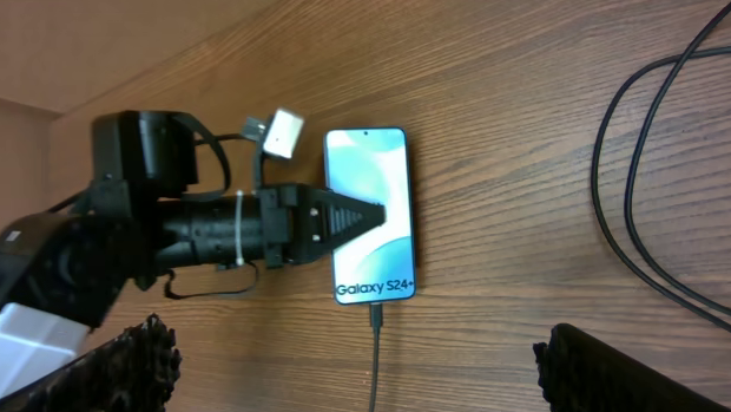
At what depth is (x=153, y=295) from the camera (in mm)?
590

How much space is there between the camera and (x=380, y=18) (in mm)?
417

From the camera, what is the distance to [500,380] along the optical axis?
1.122 ft

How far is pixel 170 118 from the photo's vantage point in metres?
0.29

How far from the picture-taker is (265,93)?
49.5cm

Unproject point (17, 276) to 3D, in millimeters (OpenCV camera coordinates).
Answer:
(-200, 41, 219)

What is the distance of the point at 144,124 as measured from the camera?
11.04 inches

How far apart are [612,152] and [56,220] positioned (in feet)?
1.34

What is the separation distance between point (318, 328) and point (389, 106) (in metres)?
0.26

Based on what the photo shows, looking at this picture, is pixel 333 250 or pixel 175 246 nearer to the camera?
pixel 175 246

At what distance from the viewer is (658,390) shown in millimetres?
62

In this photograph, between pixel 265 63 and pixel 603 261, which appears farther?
pixel 265 63

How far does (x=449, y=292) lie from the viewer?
1.205ft

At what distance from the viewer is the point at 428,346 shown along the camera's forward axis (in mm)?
376

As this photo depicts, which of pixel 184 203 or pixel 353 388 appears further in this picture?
pixel 353 388

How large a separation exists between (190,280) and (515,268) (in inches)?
17.39

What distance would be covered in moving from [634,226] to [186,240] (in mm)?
351

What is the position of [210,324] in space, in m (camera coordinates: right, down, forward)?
(-0.213, 0.162, 0.527)

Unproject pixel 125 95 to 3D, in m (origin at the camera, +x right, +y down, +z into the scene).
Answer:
(-0.416, -0.192, 0.657)

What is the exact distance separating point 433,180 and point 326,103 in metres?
0.16

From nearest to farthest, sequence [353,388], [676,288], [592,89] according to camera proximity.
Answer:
[676,288]
[592,89]
[353,388]

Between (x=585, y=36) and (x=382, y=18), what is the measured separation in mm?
203

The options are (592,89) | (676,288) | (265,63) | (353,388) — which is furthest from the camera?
(265,63)
